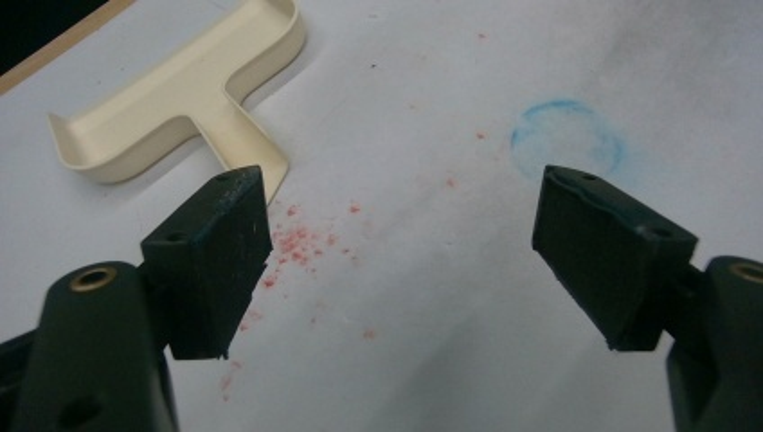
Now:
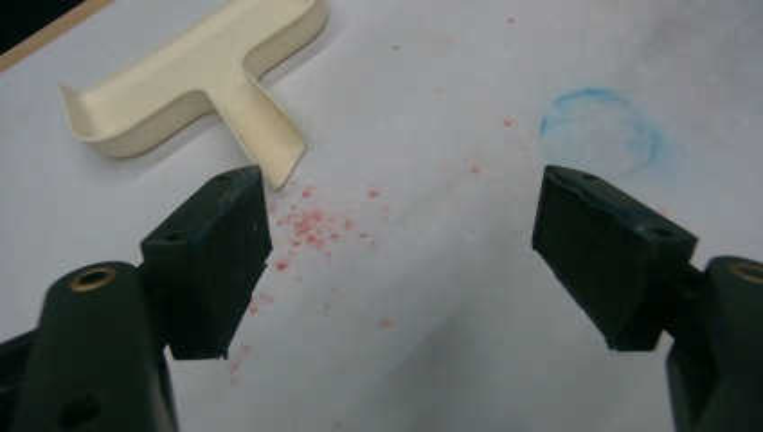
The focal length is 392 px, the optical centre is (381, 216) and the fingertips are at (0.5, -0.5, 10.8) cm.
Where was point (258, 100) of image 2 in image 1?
[241, 122]
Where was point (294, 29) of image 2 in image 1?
[275, 51]
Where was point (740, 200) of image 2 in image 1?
[696, 203]
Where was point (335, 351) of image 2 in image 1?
[322, 364]
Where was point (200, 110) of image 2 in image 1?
[185, 135]
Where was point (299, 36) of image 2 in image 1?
[280, 58]
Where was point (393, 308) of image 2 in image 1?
[376, 320]
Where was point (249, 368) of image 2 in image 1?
[240, 383]
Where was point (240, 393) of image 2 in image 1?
[232, 408]
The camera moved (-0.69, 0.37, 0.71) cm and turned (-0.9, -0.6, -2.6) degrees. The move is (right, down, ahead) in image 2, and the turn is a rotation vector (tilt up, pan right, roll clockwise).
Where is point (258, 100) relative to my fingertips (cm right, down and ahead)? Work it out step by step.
Match in image 1: (241, 122)
Lens distortion: small
Corrected for the turn = (241, 122) rotated by (0.9, 0.6, 2.6) degrees = (250, 110)
Shift in y = 110 - 100 = 10 px
Pixels from centre = 110 - 216 = -106 px
Depth = (focal length * move down - pixels from centre * move ahead) / shift = (392 * 0.37 - (-106) * 0.71) / 10 = (145.04 - (-75.26)) / 10 = 220.3 / 10 = 22.0 cm
Right of the camera = (x - centre x) * depth / focal length = (258 - 381) * 22.0 / 392 = -6.9 cm
Down from the camera = (y - centre y) * depth / focal length = (100 - 216) * 22.0 / 392 = -6.5 cm
From the fingertips = (right, down, depth) - fingertips = (-6.9, -6.5, 22.0) - (0.5, -0.5, 10.8) = (-7.4, -6.0, 11.2) cm
Would the fingertips close on that exact spot? no
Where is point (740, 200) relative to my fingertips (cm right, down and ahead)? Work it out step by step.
Match in image 1: (696, 203)
Lens distortion: small
Corrected for the turn = (696, 203) rotated by (0.9, 0.6, 2.6) degrees = (703, 211)
Shift in x = 703 - 740 = -37 px
Pixels from centre = 703 - 381 = 322 px
Depth = (focal length * move right - pixels from centre * move ahead) / shift = (392 * (-0.69) - 322 * 0.71) / (-37) = (-270.48 - 228.62) / (-37) = -499.1 / (-37) = 13.5 cm
Right of the camera = (x - centre x) * depth / focal length = (740 - 381) * 13.5 / 392 = 12.4 cm
Down from the camera = (y - centre y) * depth / focal length = (200 - 216) * 13.5 / 392 = -0.6 cm
From the fingertips = (right, down, depth) - fingertips = (12.4, -0.6, 13.5) - (0.5, -0.5, 10.8) = (11.9, -0.1, 2.7) cm
Would the fingertips close on that exact spot? no
